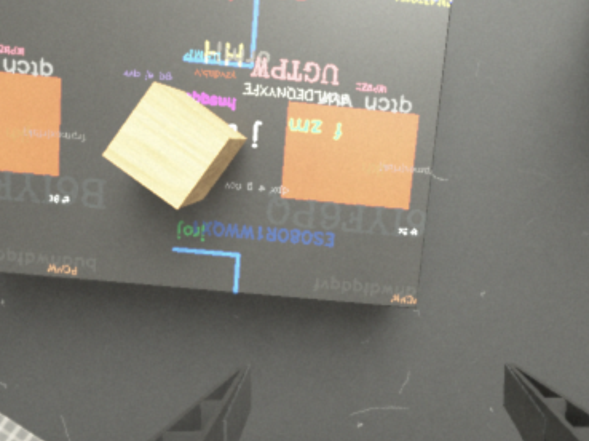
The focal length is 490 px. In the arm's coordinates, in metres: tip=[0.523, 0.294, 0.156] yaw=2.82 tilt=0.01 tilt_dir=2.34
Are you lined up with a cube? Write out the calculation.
Cube: pixel (174, 146)
Going straight down, the gripper lands at: (366, 301)
Offset right in the image: about -0.077 m
Offset up in the image: about 0.076 m
Image right, in the arm's axes = (cos(yaw), sin(yaw)) = (cos(2.82), sin(2.82)) = (-0.949, 0.316)
Image up, in the arm's axes = (-sin(yaw), cos(yaw)) = (-0.316, -0.949)
Move = offset right * image right + offset up * image up = -0.077 * (-0.949, 0.316) + 0.076 * (-0.316, -0.949) = (0.049, -0.096) m
Goal = tip + move = (0.523, 0.294) + (0.049, -0.096) = (0.572, 0.198) m
Distance to move = sqrt(0.049^2 + (-0.096)^2) = 0.108 m
Lined up (within 0.02 m)? 0.108 >= 0.02, so no
